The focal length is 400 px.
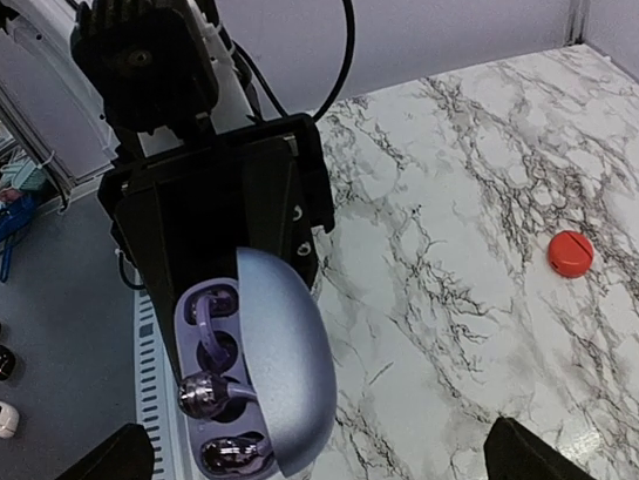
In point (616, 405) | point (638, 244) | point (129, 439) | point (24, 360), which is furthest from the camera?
point (24, 360)

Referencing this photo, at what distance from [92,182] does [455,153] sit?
0.585 metres

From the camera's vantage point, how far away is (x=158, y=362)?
0.392m

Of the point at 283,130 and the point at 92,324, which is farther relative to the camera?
the point at 92,324

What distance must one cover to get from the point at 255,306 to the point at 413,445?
0.267 m

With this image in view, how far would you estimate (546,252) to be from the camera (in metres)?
0.371

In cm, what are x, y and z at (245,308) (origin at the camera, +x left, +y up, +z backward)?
(1.8, -1.6, -9.5)

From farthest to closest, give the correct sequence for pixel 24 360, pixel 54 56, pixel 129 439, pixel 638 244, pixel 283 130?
pixel 24 360, pixel 638 244, pixel 54 56, pixel 283 130, pixel 129 439

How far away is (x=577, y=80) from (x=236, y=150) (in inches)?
24.68

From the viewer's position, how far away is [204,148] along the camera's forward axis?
16.3cm

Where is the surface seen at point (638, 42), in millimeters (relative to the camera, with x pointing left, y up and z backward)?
(-555, 345, -493)

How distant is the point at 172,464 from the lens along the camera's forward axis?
12.66 inches

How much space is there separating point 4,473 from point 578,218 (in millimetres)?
745

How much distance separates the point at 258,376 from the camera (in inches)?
3.41

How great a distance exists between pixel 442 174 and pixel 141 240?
1.300ft

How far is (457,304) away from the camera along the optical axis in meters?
0.363

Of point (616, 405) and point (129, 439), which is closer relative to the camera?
point (129, 439)

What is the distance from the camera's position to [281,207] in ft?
0.458

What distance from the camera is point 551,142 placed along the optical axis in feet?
1.508

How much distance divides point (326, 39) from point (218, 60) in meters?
0.502

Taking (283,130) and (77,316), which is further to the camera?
(77,316)

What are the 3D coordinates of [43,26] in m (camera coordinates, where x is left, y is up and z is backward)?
(0.222, 0.173, -0.243)

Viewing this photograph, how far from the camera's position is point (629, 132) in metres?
0.444
